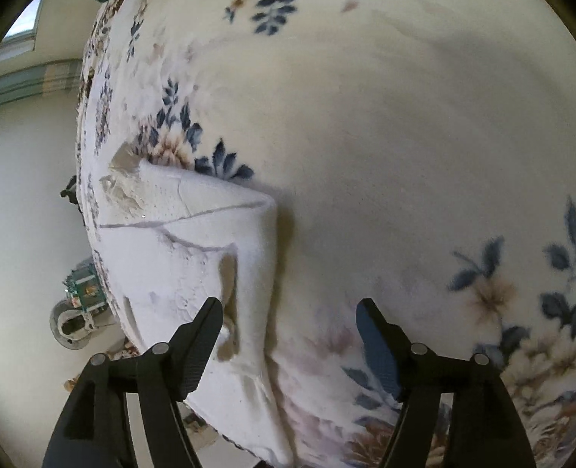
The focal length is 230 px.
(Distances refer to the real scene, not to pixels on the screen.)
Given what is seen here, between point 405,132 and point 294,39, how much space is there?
71 mm

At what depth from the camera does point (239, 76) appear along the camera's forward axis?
0.359 feet

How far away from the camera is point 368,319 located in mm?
88

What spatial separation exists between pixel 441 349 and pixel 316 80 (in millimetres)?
129

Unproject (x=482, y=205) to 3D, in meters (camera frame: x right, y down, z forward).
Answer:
(0.068, -0.011, 0.061)

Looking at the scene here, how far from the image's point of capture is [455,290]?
0.072 metres

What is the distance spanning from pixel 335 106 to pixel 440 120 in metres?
0.042

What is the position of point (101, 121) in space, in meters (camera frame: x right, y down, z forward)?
(-0.378, -0.233, 0.326)

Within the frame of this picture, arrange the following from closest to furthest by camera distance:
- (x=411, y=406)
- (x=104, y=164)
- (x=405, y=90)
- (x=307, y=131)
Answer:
(x=411, y=406), (x=405, y=90), (x=307, y=131), (x=104, y=164)

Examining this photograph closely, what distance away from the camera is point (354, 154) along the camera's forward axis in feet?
0.285

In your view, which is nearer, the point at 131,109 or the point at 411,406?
the point at 411,406

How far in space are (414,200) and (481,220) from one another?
0.027 m

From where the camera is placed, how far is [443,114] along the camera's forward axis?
0.202 feet

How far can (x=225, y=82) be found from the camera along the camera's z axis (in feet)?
0.382

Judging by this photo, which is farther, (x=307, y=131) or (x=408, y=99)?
(x=307, y=131)

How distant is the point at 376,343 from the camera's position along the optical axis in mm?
81

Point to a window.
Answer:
(27, 29)

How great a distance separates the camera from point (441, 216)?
0.072m
